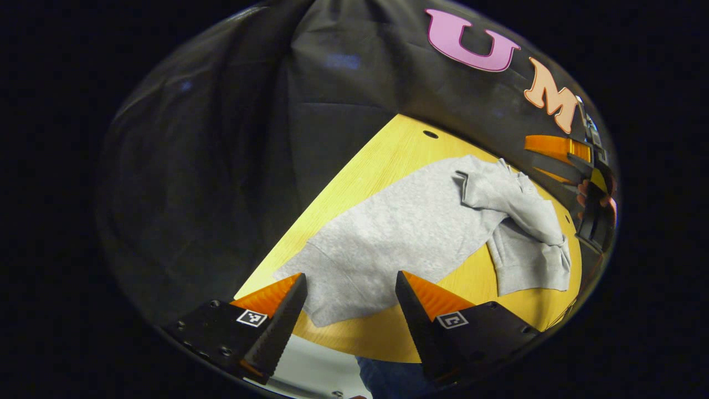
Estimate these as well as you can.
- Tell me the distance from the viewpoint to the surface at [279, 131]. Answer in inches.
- roughly 20.3 inches
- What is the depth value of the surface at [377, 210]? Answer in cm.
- roughly 23.9 centimetres
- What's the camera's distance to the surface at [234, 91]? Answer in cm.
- roughly 25.0 centimetres
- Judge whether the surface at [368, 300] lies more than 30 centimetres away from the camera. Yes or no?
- no
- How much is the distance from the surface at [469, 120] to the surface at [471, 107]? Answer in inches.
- roughly 2.3 inches
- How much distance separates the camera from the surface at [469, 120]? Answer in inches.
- roughly 18.6 inches
